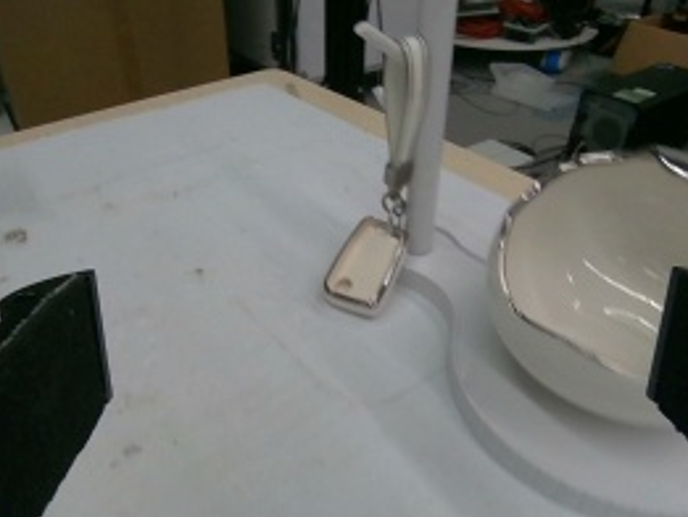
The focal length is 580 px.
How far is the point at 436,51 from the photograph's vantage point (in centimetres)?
31.5

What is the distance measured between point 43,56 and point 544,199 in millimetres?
1849

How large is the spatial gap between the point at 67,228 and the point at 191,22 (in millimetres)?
1638

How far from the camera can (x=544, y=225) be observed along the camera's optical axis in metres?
0.30

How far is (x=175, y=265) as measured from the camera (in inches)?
15.67

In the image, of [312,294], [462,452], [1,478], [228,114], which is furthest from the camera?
[228,114]

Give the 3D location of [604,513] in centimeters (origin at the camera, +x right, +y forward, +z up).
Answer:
(11.2, 24.9, -10.9)

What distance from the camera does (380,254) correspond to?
0.38m

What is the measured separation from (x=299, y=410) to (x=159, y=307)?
12.4cm

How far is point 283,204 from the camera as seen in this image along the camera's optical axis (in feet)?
1.53

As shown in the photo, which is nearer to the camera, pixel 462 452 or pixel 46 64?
pixel 462 452

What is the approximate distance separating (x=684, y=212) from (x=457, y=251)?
0.465 feet

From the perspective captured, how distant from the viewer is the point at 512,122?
2286 mm

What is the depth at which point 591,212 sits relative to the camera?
307 mm

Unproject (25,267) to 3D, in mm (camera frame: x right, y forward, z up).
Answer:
(-226, 394, -7)

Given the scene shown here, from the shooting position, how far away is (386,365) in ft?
1.06

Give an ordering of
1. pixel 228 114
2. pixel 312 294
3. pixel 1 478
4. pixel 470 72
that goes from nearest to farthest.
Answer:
pixel 1 478, pixel 312 294, pixel 228 114, pixel 470 72

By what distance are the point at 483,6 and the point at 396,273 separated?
2.83 metres

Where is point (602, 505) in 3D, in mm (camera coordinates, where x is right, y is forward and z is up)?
(110, 248, -106)

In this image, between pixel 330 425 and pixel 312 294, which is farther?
pixel 312 294

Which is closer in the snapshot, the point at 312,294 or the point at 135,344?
the point at 135,344

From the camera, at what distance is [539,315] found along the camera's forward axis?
0.989ft

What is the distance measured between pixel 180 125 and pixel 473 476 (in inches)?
18.65
